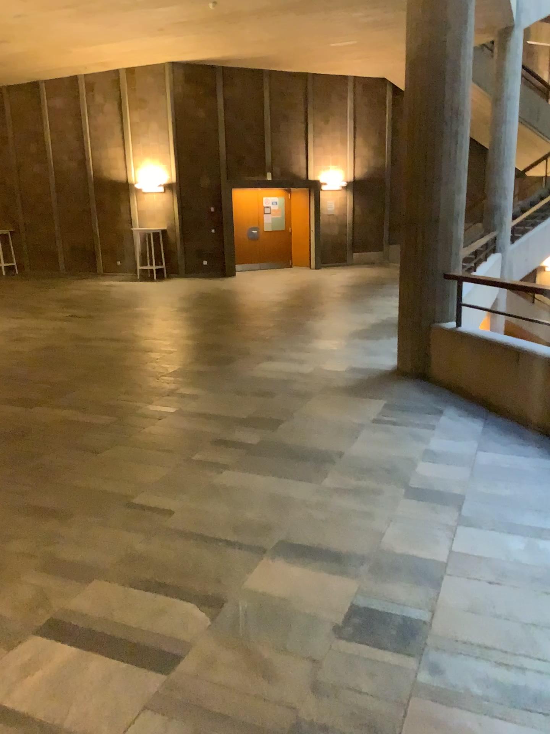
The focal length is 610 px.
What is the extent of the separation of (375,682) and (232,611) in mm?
622

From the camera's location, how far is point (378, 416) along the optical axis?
4.50m

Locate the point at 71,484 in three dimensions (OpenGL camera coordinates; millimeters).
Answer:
(-1153, -716, -3469)

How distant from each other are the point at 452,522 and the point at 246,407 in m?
2.13

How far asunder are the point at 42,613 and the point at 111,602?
0.26m

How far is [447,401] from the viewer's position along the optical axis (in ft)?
15.8

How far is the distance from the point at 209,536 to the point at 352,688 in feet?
3.67

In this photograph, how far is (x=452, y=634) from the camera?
219 cm

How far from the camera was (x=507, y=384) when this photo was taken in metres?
4.41

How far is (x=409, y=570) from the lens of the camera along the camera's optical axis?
101 inches

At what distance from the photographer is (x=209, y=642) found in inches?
85.5

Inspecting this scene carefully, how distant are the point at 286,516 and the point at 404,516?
23.1 inches

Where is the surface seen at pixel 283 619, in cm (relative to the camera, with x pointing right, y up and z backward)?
(4, -98, -229)

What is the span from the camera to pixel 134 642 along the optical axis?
2180 millimetres

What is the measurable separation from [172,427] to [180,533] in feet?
4.99

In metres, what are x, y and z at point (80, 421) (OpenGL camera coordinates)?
(-1.44, -0.47, -4.53)

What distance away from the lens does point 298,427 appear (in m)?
4.31

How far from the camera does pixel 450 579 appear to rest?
251 centimetres
